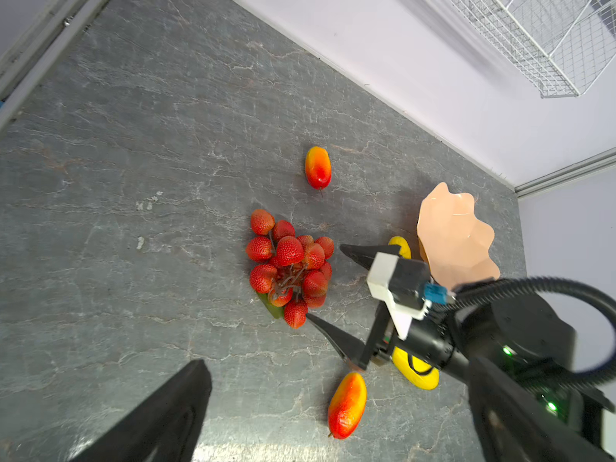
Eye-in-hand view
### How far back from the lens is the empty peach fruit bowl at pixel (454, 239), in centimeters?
~59.0 centimeters

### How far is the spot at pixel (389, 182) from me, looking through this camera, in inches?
~22.8 inches

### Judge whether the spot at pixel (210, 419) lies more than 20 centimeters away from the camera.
Yep

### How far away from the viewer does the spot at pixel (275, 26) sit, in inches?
~21.8 inches

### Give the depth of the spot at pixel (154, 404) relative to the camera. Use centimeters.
~7.6 centimeters

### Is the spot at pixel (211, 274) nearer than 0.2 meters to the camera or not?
Nope

